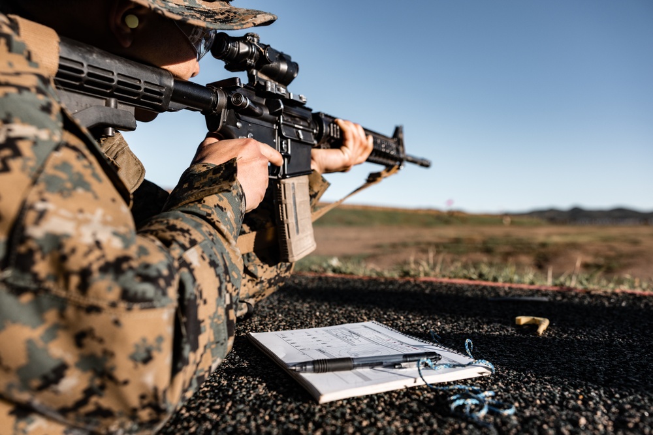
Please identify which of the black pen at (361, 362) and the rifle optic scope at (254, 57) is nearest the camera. Going with the black pen.
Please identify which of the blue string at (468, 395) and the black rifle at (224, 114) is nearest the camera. Going with the blue string.
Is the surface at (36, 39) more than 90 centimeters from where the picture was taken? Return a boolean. false
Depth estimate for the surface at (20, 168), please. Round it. 34 centimeters.
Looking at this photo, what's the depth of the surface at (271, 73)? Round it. Close to 77 centimeters.
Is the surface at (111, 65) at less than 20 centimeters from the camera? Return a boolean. false
